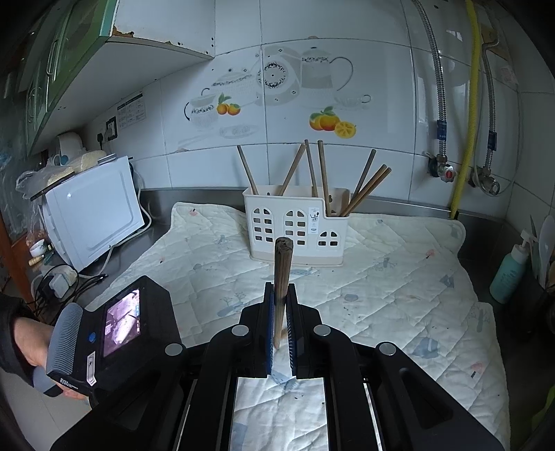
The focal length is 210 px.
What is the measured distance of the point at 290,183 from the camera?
19.20 inches

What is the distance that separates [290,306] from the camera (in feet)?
0.33

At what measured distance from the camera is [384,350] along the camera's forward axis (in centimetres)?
6.3

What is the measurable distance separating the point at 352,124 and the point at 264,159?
21.5 centimetres

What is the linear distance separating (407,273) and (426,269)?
56mm

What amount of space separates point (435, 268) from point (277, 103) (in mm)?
497

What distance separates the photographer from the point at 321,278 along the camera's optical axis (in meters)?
0.38

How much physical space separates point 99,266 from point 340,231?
0.62m

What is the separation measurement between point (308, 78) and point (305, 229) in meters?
0.32

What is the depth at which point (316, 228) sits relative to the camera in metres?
0.38

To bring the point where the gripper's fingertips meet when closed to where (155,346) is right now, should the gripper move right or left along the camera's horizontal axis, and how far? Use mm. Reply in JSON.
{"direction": "left", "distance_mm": 74}

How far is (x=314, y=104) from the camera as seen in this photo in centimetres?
38.0

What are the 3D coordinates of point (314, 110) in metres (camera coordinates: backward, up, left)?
(-0.388, 0.263, -0.079)

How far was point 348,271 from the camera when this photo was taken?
1.293 ft

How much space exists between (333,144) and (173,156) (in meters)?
0.45

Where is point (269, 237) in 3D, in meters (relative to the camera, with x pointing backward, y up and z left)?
(-0.407, -0.002, 0.014)

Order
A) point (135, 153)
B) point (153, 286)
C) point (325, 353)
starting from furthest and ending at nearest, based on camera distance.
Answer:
point (135, 153) > point (153, 286) > point (325, 353)

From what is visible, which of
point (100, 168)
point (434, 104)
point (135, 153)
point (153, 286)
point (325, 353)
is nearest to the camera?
point (325, 353)

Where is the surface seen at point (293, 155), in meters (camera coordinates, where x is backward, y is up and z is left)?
(-0.452, 0.179, -0.036)

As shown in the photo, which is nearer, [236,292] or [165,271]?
[236,292]

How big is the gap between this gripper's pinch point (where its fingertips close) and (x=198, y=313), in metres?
0.24

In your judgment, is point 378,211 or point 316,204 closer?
point 316,204

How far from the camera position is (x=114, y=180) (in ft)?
1.55

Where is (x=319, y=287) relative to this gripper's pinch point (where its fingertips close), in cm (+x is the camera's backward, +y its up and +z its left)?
(-23.2, -5.4, -7.4)

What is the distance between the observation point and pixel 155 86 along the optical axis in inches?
17.40

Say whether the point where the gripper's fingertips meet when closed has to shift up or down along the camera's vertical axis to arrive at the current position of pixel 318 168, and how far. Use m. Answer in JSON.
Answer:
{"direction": "up", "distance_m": 0.185}

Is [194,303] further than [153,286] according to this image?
Yes
